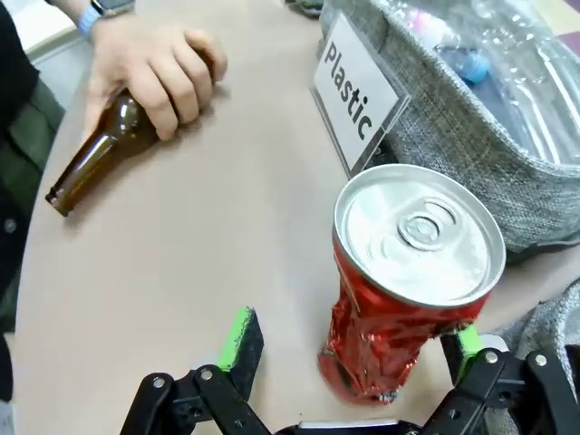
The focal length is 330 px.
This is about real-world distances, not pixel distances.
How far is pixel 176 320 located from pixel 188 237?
57 mm

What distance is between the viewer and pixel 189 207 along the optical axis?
22.9 cm

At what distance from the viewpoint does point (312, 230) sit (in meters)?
0.216

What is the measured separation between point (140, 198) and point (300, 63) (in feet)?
0.668

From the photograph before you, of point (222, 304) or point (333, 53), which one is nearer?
point (222, 304)

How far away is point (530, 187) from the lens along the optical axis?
0.377ft

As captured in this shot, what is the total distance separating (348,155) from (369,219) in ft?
0.527

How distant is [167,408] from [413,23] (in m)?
0.332

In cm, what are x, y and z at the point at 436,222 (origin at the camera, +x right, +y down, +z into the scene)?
(4.0, 0.0, 8.5)

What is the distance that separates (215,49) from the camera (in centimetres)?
25.1

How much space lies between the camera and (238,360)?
10.7 centimetres

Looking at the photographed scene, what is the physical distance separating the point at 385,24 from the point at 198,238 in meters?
0.186

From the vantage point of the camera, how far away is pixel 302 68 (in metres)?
0.304

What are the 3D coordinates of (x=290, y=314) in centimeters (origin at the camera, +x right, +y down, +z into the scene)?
(0.0, 5.4, 18.9)

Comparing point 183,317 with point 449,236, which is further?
point 183,317

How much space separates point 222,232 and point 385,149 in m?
0.123

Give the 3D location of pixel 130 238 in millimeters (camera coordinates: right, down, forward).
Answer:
(-115, 12, 218)

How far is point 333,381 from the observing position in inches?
6.62

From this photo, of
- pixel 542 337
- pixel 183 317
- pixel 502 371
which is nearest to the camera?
pixel 502 371

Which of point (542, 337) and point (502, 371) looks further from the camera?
point (542, 337)

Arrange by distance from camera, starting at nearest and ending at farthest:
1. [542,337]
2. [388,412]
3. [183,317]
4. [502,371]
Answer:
1. [502,371]
2. [542,337]
3. [388,412]
4. [183,317]

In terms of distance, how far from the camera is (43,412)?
15.3 centimetres

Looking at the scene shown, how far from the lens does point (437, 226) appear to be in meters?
0.084
